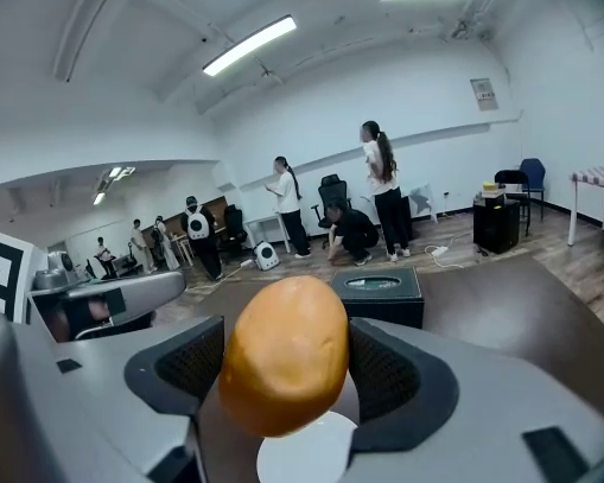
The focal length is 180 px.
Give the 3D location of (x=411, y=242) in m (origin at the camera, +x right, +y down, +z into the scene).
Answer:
(1.616, 0.030, 2.490)

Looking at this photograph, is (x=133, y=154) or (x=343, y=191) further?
(x=343, y=191)

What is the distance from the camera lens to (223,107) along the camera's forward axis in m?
3.117

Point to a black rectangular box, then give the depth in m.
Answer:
(377, 292), 0.362 m

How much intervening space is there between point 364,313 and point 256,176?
3868mm

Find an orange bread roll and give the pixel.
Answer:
[284, 353]

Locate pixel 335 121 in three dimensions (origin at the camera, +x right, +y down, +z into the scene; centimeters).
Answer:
(64.6, -217.4, 289.9)

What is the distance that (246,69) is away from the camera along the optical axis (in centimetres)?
233.2

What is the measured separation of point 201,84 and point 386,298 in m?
4.094

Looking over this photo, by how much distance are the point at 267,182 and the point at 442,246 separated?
132.16 inches

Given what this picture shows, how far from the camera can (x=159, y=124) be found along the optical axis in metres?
2.156

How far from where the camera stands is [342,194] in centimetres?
319.5

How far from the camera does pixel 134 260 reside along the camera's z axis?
563.9cm

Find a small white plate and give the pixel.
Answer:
[305,472]

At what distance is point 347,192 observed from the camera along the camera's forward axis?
3.392 metres

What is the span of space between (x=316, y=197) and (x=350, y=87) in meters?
2.201

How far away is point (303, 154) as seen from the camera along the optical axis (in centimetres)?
329.8

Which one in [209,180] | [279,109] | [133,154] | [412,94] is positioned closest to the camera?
[133,154]

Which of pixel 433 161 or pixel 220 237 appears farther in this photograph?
pixel 220 237

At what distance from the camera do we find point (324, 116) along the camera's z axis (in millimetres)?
2913
